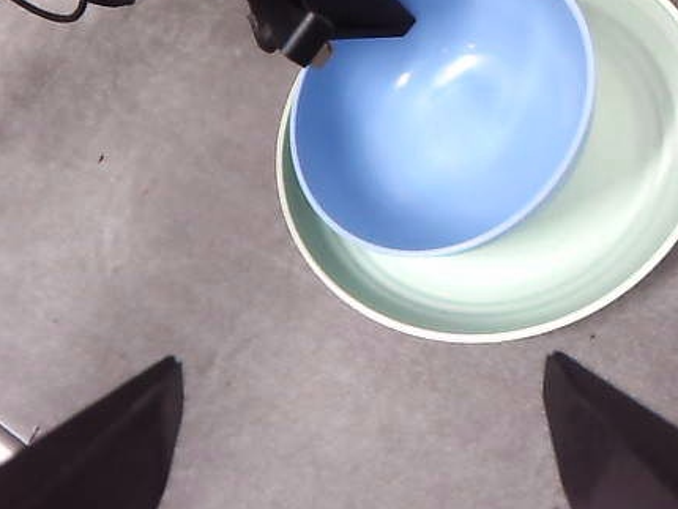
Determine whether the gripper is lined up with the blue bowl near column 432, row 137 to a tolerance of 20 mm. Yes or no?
No.

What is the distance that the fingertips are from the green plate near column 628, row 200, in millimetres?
228 mm.

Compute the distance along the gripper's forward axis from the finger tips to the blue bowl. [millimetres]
232 mm.

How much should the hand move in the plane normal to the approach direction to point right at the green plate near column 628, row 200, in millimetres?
Right 117 mm and down 40 mm.

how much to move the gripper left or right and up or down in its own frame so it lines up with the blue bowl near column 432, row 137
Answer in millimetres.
Right 34 mm and down 22 mm.

